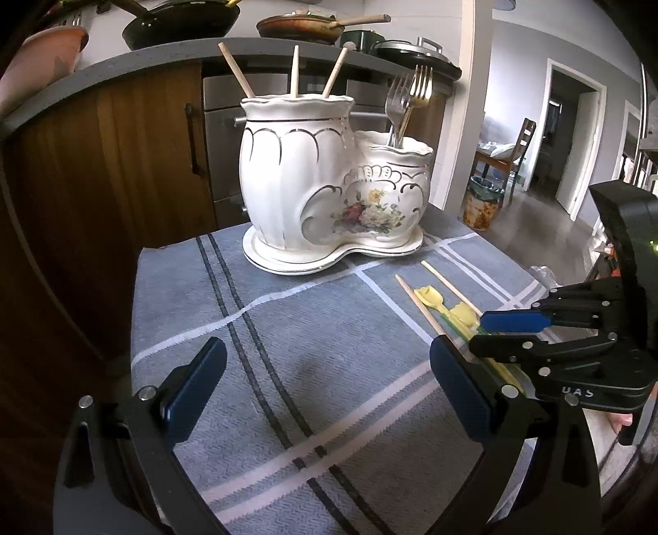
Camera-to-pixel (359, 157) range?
~181 mm
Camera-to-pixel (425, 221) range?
~334 mm
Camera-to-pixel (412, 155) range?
~176 mm
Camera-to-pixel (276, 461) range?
~110 mm
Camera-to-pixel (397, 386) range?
~153 mm
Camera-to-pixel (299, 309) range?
~203 mm
